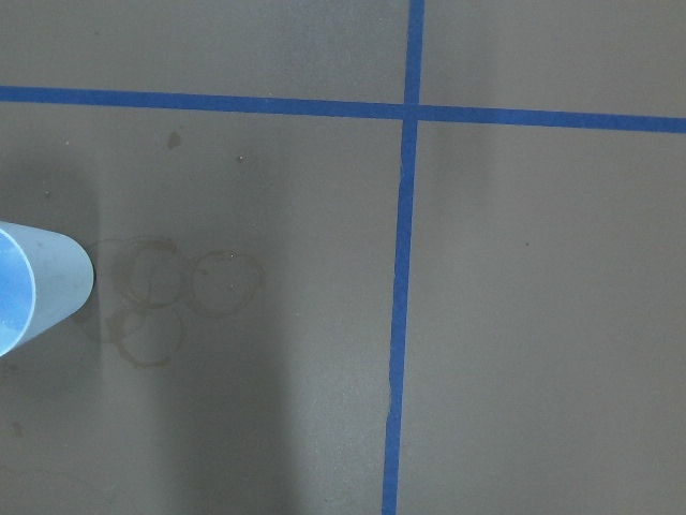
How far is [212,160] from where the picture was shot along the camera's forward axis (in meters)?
0.330

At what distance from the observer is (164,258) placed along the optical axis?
333 mm

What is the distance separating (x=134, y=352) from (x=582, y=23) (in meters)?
0.374

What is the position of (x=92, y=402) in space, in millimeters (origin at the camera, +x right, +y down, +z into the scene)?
(-172, 101, 339)

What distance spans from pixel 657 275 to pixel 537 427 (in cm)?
13.4

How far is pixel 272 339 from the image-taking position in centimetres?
33.8

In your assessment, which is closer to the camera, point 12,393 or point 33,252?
point 33,252

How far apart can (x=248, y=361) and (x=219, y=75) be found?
7.56 inches

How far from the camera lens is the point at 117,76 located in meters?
0.325

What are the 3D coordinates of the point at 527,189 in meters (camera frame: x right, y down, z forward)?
(0.125, -0.045, 0.334)

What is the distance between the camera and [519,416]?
1.128ft

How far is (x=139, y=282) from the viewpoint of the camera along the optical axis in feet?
1.096

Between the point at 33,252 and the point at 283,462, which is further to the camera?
the point at 283,462

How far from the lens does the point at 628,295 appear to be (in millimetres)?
340

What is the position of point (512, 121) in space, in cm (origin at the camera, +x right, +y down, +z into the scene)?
(11.4, -9.0, 33.1)

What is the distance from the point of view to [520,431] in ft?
1.130

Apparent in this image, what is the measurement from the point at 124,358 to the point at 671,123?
15.89 inches

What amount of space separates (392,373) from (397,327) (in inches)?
1.27

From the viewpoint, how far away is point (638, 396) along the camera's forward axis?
344 mm

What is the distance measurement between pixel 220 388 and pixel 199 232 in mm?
108

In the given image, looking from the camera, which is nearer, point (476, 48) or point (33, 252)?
point (33, 252)
